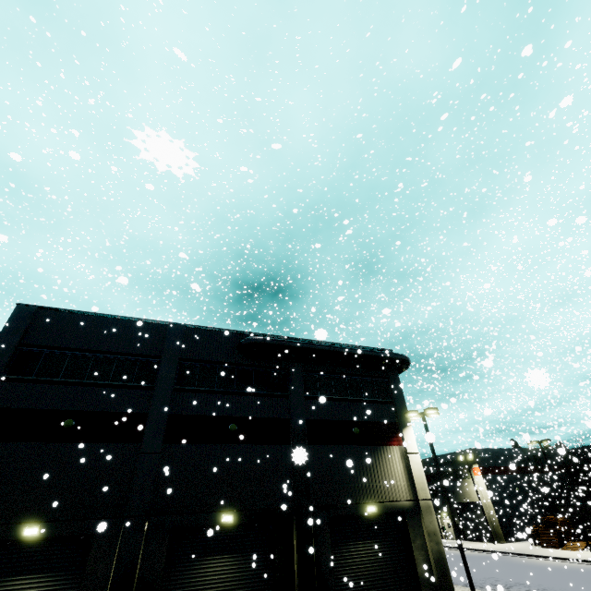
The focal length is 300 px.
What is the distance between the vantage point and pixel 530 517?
134ft

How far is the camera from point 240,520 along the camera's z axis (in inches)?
576

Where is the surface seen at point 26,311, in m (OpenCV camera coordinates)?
(-15.03, 0.90, 16.50)

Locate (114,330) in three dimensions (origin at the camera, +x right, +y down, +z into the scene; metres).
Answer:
(-10.13, 1.94, 16.58)

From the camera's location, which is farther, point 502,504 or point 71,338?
point 502,504

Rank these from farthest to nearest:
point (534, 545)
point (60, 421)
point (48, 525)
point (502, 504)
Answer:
point (502, 504) > point (534, 545) > point (60, 421) > point (48, 525)

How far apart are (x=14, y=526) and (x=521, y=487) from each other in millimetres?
57373

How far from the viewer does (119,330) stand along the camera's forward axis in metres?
17.9

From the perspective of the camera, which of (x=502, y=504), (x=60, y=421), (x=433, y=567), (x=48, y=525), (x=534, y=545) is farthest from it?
(x=502, y=504)

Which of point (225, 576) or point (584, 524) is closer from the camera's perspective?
point (225, 576)

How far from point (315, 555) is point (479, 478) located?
1545 inches

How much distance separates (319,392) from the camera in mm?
20062

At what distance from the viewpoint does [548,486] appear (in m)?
44.8

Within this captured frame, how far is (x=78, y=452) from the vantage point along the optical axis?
551 inches

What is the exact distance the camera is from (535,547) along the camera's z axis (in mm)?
33625

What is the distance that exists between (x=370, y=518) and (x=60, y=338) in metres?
20.3

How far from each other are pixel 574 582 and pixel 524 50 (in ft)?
109

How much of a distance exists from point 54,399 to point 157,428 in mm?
5198

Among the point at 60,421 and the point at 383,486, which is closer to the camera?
the point at 60,421

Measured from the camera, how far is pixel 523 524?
39.9m

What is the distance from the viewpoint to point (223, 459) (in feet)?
52.1

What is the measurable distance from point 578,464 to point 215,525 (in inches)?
2493

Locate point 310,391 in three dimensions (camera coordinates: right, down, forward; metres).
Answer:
(1.03, 6.45, 19.95)
